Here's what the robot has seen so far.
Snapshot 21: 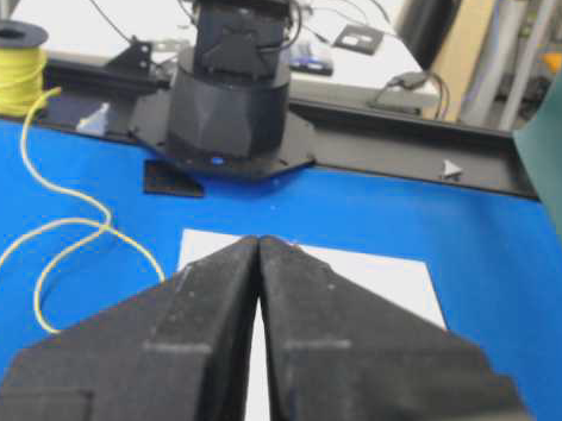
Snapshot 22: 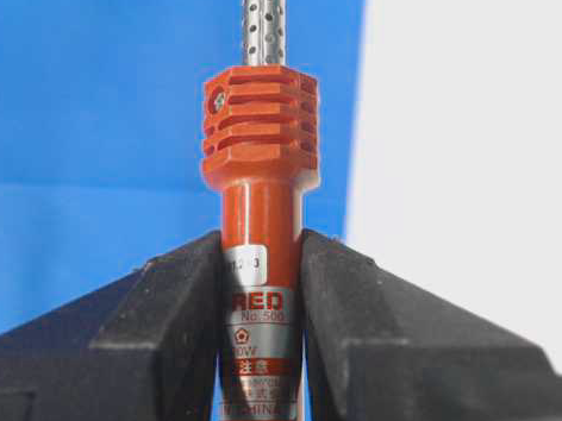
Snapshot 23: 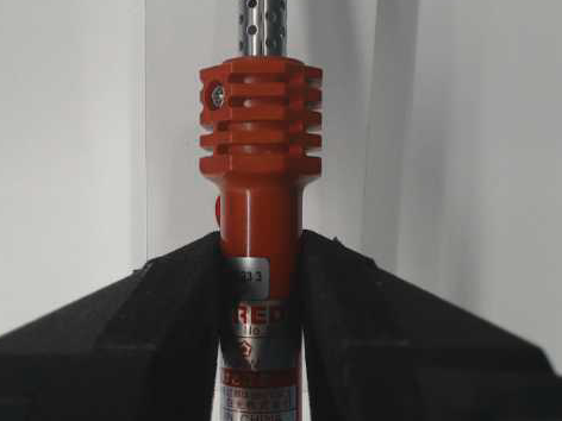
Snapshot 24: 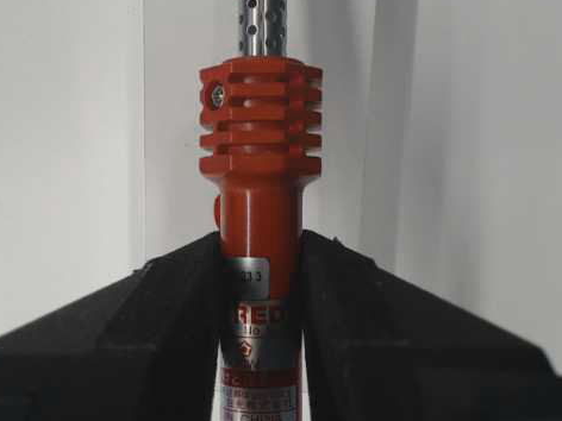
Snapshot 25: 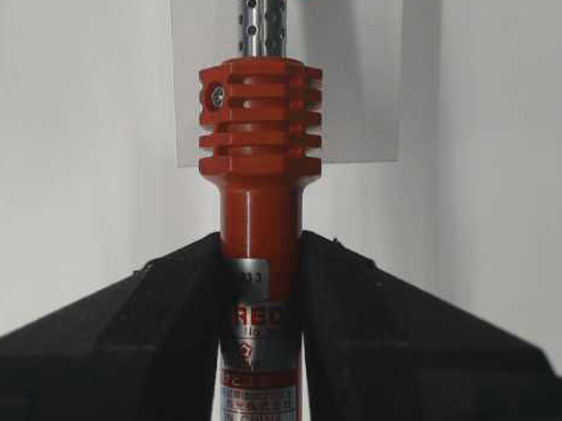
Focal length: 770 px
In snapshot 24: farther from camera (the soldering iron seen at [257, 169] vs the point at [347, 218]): the point at [347, 218]
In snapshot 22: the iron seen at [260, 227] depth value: 6 in
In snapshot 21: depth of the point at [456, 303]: 24 in
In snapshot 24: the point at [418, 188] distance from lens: 8 in
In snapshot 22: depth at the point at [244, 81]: 6 in
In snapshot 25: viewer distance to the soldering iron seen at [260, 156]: 6 in
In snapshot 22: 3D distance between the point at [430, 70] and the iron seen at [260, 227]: 5 in
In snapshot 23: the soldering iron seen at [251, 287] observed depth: 6 in
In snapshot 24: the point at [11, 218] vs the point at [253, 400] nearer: the point at [253, 400]
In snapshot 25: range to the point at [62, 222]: 8 in
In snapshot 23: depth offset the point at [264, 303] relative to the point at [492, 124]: -3 in
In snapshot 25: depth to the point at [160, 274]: 5 in
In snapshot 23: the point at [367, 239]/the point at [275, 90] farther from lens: the point at [367, 239]
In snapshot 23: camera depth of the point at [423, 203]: 9 in
